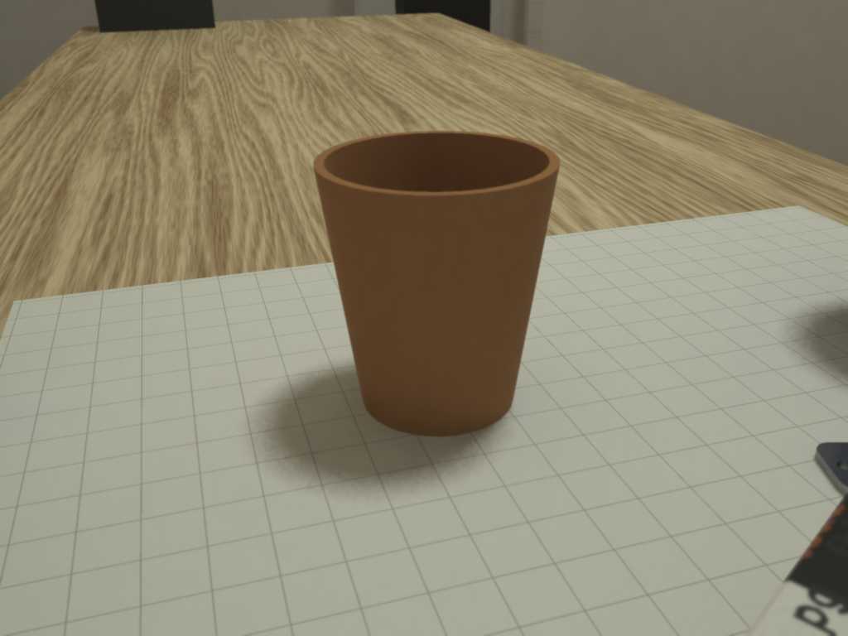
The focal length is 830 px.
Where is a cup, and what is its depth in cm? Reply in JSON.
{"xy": [437, 269], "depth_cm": 22.5}
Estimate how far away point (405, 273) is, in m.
0.227
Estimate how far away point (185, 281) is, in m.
0.371
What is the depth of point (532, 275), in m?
0.244
